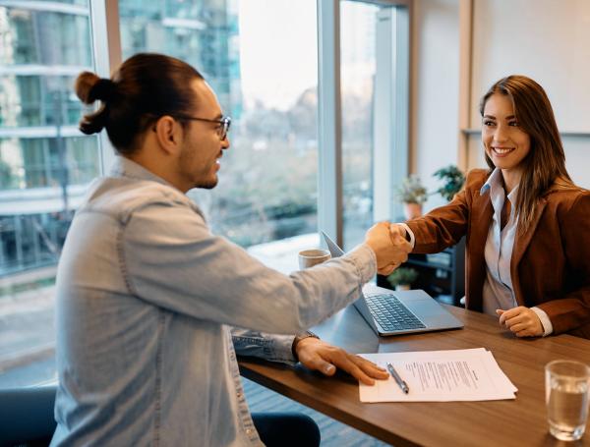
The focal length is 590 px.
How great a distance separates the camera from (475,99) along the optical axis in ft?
12.1

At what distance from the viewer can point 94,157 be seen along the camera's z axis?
8.73ft

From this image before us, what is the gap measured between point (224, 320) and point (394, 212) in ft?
10.3

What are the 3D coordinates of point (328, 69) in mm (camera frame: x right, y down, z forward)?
(194, -881, 3393)

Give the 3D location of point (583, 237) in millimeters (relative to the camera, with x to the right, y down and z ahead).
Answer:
(764, 36, 1575)

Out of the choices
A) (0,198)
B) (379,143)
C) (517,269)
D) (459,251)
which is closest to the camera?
(517,269)

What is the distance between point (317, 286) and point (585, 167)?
106 inches

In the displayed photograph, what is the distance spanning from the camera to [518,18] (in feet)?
11.2

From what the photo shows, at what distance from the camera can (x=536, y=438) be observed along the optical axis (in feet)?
3.26

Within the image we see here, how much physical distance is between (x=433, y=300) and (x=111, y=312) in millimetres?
1002

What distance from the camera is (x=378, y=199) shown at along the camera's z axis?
13.2 feet

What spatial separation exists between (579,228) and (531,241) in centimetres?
13

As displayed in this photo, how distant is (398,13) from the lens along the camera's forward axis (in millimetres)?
3801

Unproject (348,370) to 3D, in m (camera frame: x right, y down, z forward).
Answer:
(0.11, 0.31, 1.24)

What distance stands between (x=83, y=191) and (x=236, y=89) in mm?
998

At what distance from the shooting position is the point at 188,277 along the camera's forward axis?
39.6 inches

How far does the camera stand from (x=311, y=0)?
3.38m

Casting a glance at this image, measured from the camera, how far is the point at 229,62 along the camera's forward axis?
10.3 feet

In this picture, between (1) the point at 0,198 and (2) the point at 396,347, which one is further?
(1) the point at 0,198

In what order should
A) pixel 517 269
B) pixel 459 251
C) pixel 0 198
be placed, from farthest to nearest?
pixel 459 251 → pixel 0 198 → pixel 517 269

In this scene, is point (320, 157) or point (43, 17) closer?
point (43, 17)

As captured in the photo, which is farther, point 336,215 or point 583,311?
point 336,215

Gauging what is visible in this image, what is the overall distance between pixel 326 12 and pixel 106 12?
138 centimetres
